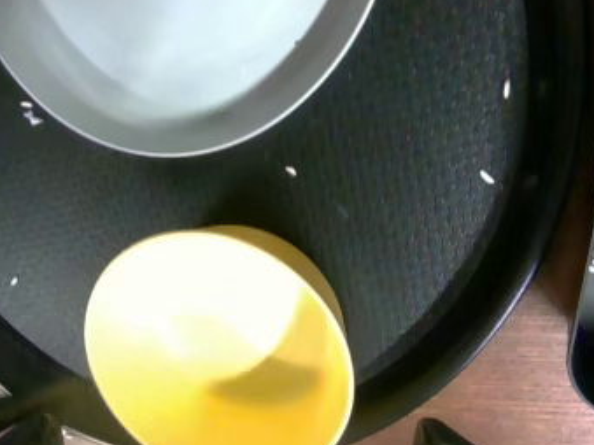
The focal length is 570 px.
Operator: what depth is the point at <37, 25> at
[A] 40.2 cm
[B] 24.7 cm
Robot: [B] 24.7 cm
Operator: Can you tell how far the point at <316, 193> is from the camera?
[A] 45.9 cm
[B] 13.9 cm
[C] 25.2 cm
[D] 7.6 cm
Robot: [C] 25.2 cm
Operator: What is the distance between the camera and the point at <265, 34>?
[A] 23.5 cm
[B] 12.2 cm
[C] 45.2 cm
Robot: [A] 23.5 cm
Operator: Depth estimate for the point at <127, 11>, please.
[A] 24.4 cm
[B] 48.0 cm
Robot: [A] 24.4 cm
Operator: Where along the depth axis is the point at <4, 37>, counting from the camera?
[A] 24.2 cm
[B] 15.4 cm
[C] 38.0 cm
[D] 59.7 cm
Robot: [A] 24.2 cm
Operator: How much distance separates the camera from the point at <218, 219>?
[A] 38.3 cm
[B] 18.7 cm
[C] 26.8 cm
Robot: [C] 26.8 cm
